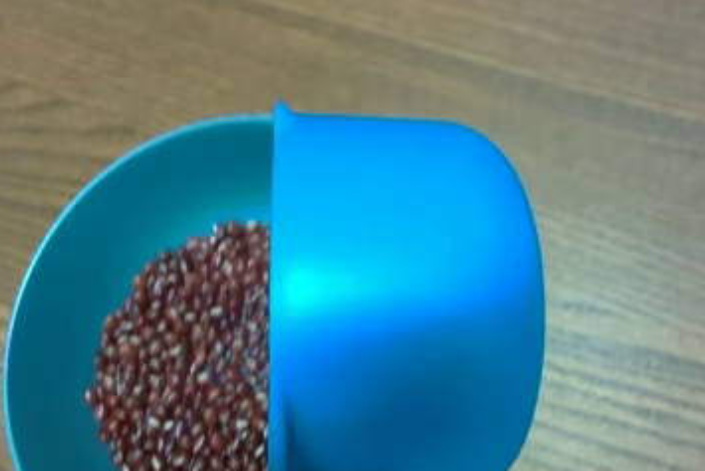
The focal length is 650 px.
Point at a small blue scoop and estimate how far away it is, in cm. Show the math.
Location: (406, 247)
Edges: (270, 306), (542, 309)
Apparent size = √((542 − 270)² + (309 − 306)²) = 272 px
True size ≈ 4.5 cm
Depth = focal length × true size / apparent size = 650 × 4.5 / 272 = 10.8 cm
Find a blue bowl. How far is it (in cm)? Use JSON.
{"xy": [189, 181], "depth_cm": 24.8}
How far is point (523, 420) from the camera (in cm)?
10.7
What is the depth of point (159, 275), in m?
0.268
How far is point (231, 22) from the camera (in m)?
0.351
